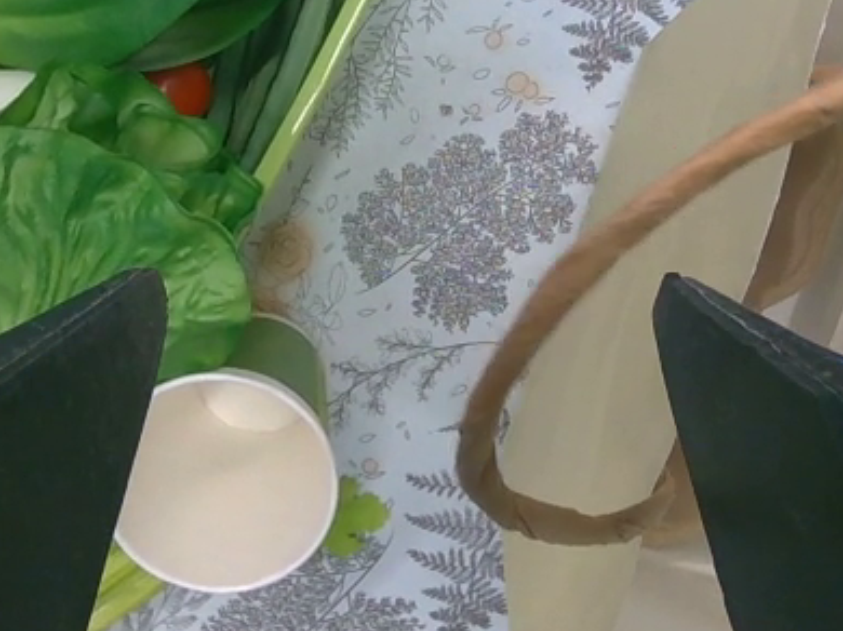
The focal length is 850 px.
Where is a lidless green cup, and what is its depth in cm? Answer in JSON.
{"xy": [230, 502], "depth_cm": 35.7}
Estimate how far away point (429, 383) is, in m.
0.419
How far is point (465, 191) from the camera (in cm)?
41.8
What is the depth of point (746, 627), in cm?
11.0
